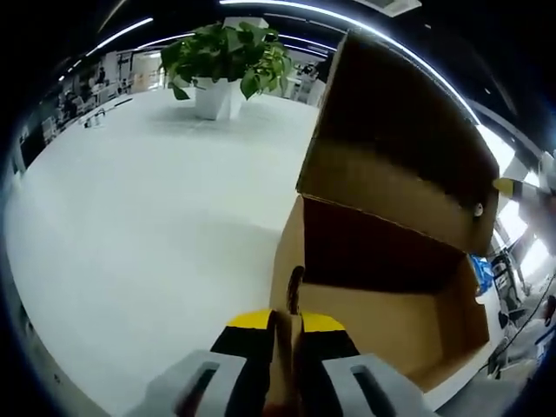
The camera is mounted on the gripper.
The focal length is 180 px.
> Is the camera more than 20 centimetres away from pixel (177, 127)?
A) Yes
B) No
A) Yes
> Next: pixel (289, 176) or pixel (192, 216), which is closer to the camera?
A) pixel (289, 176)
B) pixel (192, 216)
B) pixel (192, 216)
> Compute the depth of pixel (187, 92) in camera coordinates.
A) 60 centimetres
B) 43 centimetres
A) 60 centimetres
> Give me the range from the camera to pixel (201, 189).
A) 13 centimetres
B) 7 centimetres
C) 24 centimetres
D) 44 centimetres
C) 24 centimetres
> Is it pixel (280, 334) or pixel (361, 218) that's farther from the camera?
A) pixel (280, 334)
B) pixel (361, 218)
B) pixel (361, 218)
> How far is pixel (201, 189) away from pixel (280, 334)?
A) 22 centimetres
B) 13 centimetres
A) 22 centimetres
